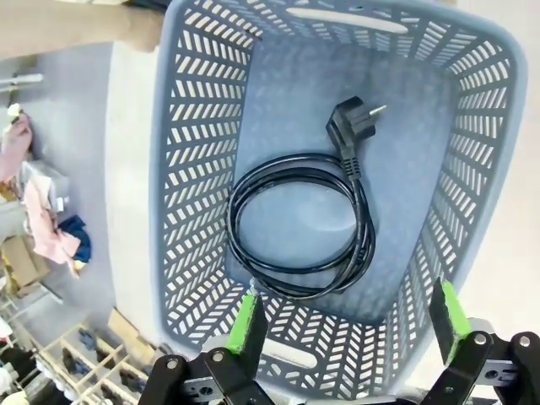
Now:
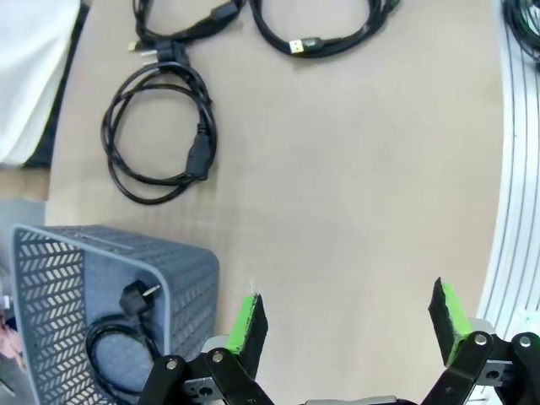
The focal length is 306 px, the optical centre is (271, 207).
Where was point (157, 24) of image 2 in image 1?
out of view
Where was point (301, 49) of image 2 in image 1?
out of view
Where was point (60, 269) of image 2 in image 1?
[221, 85]
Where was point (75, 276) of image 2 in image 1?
[235, 101]
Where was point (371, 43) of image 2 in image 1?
out of view
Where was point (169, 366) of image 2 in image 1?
on the gripper
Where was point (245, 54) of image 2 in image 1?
out of view
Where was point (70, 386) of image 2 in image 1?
[200, 268]
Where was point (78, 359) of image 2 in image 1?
[216, 227]
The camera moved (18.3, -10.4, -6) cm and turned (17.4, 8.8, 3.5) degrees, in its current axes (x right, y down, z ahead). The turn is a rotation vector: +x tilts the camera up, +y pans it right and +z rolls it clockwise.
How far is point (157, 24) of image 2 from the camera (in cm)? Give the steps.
Same point in image 1: out of view, so can't triangulate
Depth ≈ 34.1 cm
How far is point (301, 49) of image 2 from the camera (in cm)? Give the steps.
Same point in image 1: out of view, so can't triangulate
Depth ≈ 28.0 cm
